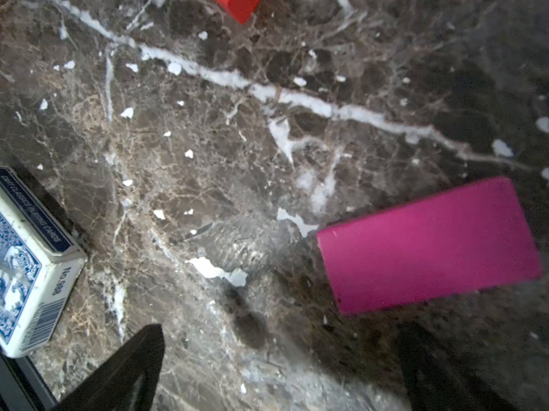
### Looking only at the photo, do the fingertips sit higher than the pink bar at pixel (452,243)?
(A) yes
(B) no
(B) no

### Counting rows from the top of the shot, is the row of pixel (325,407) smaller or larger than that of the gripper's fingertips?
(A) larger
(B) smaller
(A) larger

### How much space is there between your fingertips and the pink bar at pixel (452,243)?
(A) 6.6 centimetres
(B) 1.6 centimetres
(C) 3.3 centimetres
(A) 6.6 centimetres

